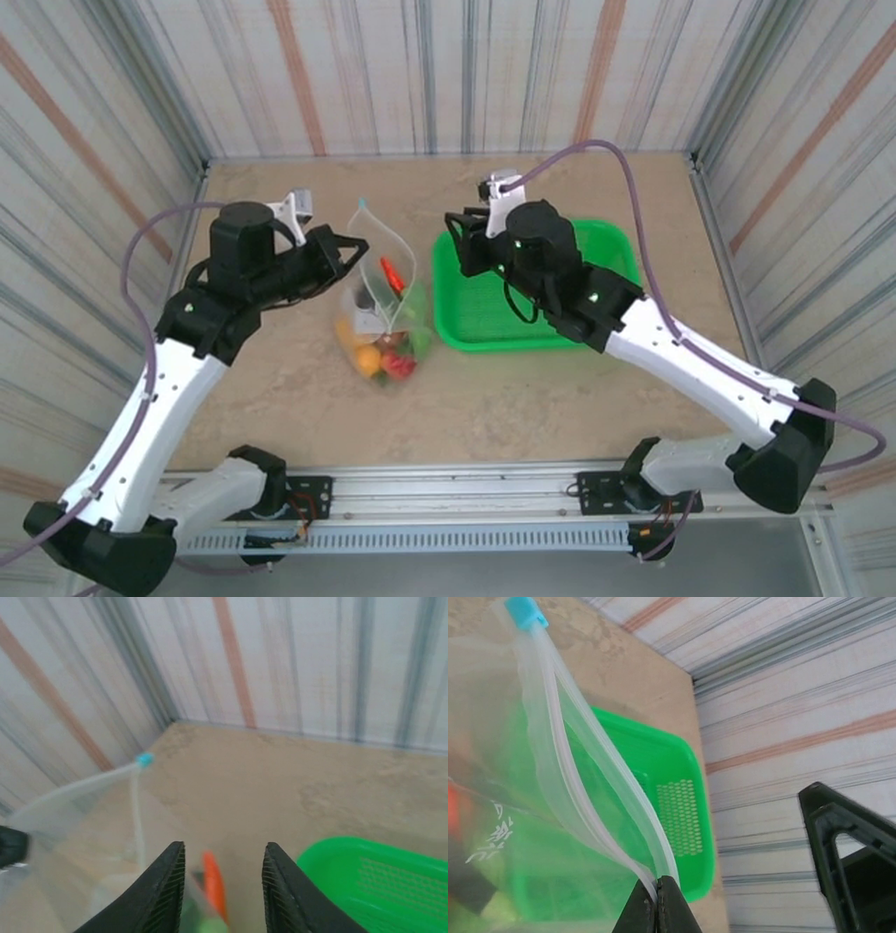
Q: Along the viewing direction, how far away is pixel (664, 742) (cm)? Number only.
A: 55
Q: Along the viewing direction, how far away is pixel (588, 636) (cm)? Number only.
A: 60
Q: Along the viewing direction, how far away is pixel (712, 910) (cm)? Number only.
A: 72
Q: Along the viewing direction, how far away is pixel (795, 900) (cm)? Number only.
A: 75
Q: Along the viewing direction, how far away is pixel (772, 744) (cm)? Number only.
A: 84
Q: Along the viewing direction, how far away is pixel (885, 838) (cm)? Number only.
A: 18
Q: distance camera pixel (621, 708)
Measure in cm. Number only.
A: 63
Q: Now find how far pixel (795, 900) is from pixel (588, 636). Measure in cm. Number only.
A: 70
